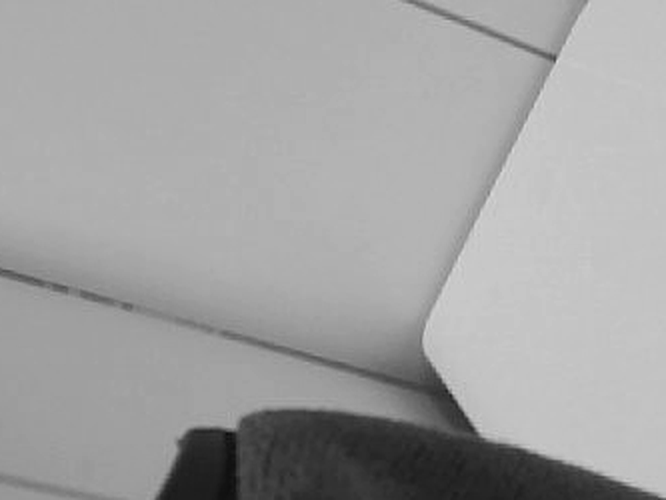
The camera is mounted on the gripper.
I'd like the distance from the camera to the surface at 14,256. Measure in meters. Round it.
0.78

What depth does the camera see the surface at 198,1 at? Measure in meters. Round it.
0.72

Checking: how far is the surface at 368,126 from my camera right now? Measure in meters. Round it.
0.79

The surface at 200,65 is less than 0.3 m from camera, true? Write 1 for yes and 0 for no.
0

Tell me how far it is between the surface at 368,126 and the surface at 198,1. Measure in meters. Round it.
0.14

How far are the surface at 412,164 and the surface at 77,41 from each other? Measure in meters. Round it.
0.24

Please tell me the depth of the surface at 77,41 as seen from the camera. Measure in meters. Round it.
0.71

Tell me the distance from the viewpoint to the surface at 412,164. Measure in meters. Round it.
0.81

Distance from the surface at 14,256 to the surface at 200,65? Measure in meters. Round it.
0.18

